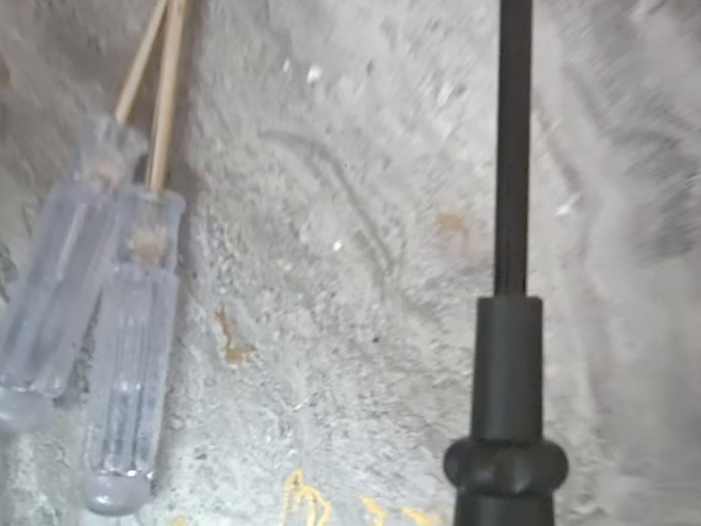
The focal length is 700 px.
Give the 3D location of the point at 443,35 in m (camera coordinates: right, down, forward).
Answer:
(0.025, -0.052, 0.180)

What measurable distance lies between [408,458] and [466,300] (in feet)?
0.127

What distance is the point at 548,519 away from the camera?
0.080m

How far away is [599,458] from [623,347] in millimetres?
25

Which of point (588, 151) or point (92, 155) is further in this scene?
point (92, 155)

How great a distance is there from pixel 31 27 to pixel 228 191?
71mm

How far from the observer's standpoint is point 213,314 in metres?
0.188

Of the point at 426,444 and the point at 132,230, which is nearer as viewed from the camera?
the point at 426,444

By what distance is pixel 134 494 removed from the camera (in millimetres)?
183

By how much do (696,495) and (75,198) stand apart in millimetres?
165

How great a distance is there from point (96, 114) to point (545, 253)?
0.404 feet

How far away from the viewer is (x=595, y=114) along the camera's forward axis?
16.5cm

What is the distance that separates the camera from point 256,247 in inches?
7.35

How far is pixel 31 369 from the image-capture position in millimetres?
194

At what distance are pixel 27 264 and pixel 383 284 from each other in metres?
0.091

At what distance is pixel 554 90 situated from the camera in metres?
0.169

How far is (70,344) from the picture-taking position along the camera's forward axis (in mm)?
193

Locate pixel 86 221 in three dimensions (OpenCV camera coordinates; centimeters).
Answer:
(-6.2, -0.8, 18.9)

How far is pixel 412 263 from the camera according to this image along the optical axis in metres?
0.173

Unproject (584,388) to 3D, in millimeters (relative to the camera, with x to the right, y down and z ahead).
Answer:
(56, 28, 156)
